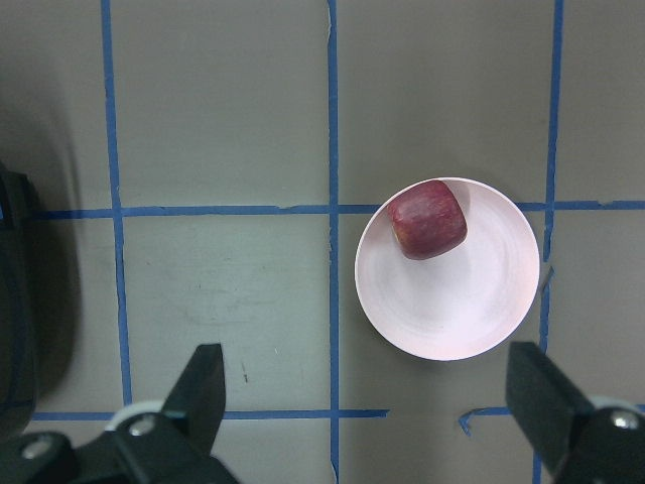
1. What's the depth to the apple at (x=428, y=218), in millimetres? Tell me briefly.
Relative to the camera, the apple at (x=428, y=218) sits at a depth of 445 mm.
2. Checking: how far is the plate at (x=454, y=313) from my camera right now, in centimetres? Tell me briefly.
The plate at (x=454, y=313) is at a depth of 52.8 cm.
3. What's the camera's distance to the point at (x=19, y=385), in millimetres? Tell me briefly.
The point at (x=19, y=385) has a depth from the camera of 468 mm.
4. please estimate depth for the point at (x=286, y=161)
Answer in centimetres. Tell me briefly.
The range from the camera to the point at (x=286, y=161) is 51.5 cm.
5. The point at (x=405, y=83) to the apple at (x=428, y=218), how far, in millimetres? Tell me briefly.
Measured in 3D, the distance from the point at (x=405, y=83) to the apple at (x=428, y=218) is 161 mm.
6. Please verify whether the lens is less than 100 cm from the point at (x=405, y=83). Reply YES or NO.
YES.
